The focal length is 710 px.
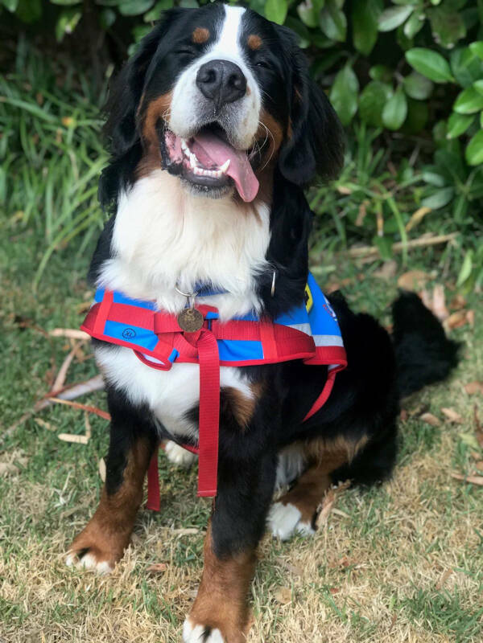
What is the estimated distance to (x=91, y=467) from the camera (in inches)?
97.6

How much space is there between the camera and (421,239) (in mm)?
3961

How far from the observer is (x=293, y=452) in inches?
96.0

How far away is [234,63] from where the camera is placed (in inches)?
67.2

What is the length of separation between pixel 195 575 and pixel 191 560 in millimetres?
58

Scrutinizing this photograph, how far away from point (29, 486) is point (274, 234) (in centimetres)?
121

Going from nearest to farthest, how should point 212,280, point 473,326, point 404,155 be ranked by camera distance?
point 212,280 → point 473,326 → point 404,155

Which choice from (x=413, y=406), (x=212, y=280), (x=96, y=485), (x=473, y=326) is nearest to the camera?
(x=212, y=280)

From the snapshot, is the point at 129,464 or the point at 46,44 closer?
the point at 129,464

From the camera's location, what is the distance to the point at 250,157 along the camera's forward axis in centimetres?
186

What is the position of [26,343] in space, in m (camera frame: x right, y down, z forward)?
(-0.97, 0.10, 3.18)

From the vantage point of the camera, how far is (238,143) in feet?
5.83

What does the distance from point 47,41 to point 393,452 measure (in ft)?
11.0

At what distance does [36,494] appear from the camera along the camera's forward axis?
7.66ft

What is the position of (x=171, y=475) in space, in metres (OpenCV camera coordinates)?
(-0.25, 0.55, 2.51)

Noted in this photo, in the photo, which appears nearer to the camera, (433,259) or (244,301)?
(244,301)

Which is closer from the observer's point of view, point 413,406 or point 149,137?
point 149,137

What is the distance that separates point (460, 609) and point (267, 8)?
7.99 feet

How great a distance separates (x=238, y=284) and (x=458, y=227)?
8.07 ft

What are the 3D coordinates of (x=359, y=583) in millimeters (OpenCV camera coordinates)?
(347, 772, 2082)

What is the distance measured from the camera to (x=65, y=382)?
2994mm

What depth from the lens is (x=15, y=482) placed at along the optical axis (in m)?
2.37

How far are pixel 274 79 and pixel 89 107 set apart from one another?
8.64ft
